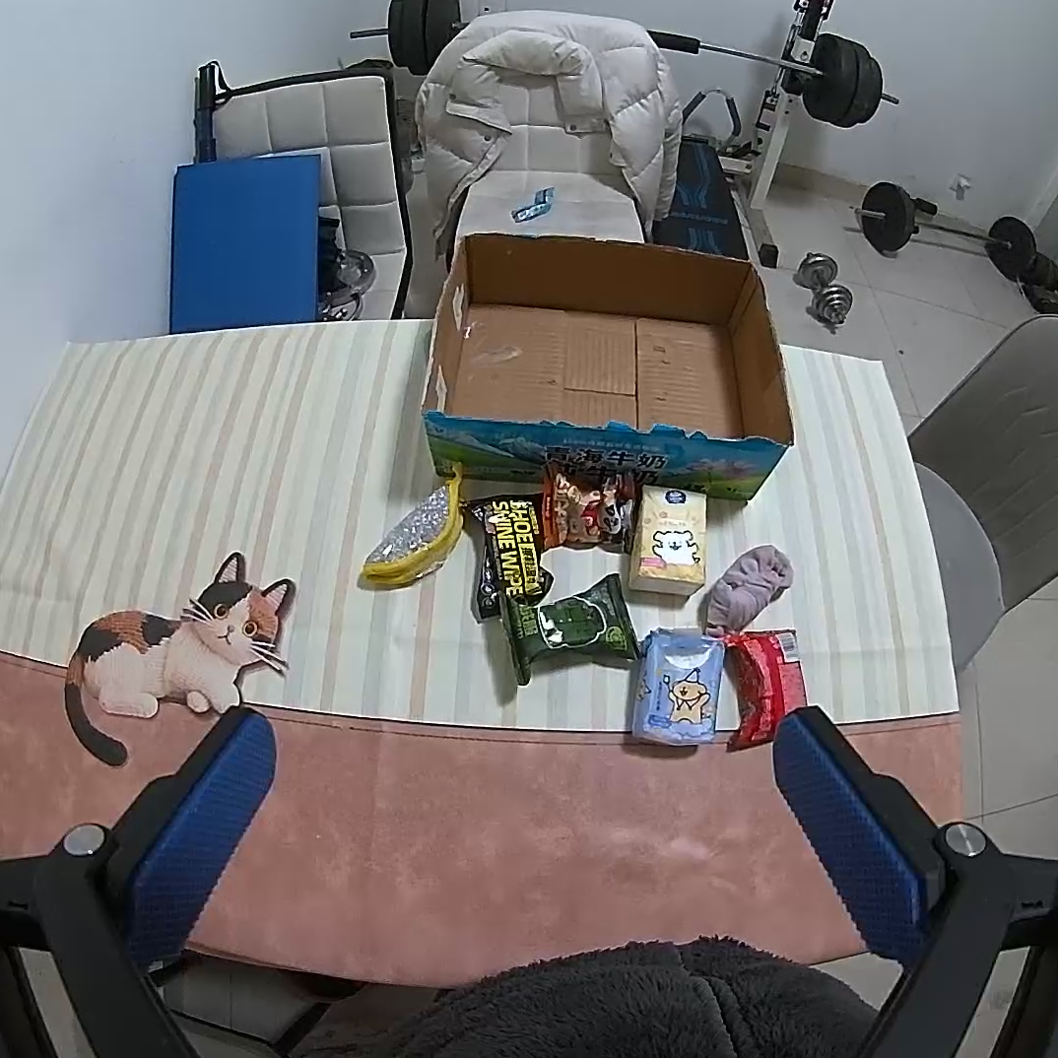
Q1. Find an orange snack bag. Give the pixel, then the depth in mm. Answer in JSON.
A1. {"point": [589, 507], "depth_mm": 523}

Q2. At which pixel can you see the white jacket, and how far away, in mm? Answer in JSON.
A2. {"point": [639, 99], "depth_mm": 1042}

